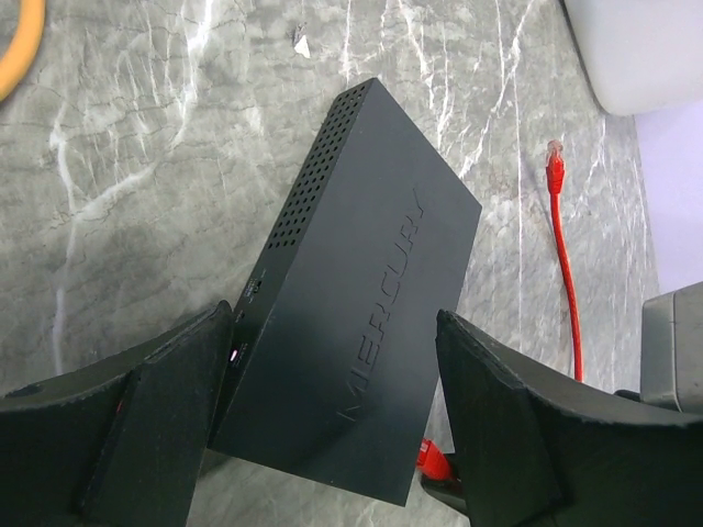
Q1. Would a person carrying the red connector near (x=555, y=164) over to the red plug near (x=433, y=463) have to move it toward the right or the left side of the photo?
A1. left

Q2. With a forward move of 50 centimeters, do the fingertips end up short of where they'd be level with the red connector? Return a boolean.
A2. False

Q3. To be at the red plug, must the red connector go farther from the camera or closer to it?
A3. closer

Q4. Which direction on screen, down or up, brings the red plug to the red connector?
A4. up

